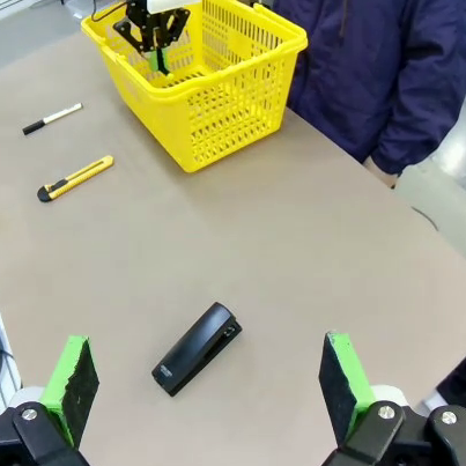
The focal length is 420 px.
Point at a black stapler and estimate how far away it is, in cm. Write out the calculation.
Pixel: (216, 327)
Edges: (160, 384), (231, 313)
Size in pixels = √((231 - 160)² + (384 - 313)²) = 100 px
Physical size ≈ 11.3 cm
Distance from the camera = focal length · physical size / size in pixels = 420 · 11.3 / 100 = 47.5 cm
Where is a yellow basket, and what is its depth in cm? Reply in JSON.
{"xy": [221, 100], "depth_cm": 57.1}
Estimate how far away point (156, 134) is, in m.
0.695
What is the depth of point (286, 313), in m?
0.504
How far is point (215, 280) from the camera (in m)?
0.548
